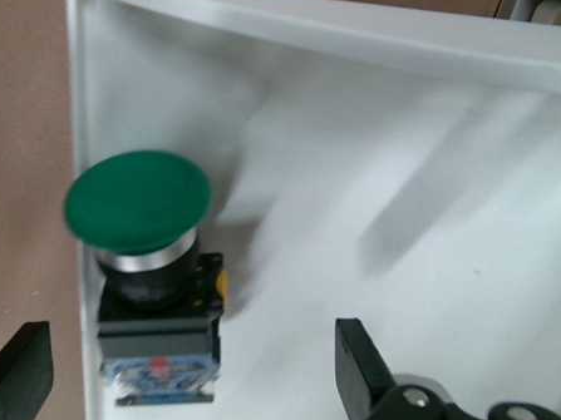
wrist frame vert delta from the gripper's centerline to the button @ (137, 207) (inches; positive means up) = 2.0
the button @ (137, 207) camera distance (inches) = 4.9
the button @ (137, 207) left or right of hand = left
